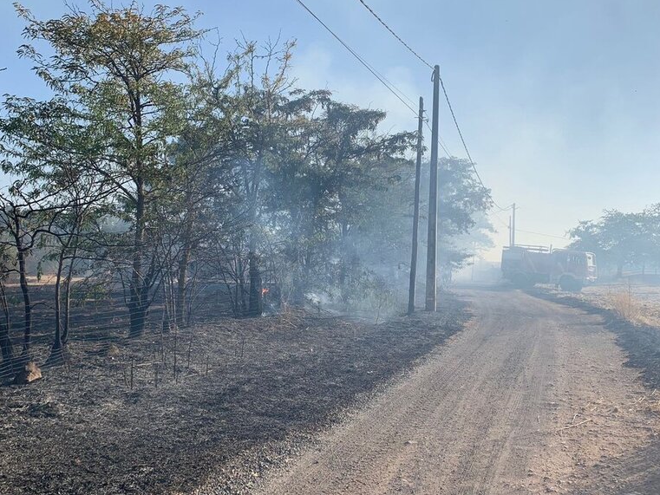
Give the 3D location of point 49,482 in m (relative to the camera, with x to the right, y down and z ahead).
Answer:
(-2.29, 1.92, 3.85)

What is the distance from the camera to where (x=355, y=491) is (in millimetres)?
3889

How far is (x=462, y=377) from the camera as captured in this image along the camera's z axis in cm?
786

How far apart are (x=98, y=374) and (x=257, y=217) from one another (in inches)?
285

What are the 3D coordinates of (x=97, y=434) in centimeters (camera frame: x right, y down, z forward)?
(-241, 195, 492)

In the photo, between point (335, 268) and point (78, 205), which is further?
point (335, 268)

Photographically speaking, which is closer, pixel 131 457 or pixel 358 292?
pixel 131 457

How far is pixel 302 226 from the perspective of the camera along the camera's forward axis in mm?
15271

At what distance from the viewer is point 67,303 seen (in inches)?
294

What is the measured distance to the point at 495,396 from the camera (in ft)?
22.0

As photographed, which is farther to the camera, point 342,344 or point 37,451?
point 342,344

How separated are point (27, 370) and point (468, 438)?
5675mm

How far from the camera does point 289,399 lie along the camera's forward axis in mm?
6511

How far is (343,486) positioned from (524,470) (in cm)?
168

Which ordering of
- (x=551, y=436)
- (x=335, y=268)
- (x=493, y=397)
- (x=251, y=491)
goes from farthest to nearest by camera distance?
(x=335, y=268) → (x=493, y=397) → (x=551, y=436) → (x=251, y=491)

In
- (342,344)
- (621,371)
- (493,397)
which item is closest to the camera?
(493,397)

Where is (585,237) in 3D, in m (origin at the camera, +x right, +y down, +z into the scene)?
(32.43, -1.15, 60.24)

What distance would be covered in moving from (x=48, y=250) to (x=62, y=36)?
3758mm

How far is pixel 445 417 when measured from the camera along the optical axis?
5845mm

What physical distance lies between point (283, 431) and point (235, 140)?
8658mm

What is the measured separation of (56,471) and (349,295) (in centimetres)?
1325

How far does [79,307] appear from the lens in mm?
9489

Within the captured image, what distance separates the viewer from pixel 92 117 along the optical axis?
807cm
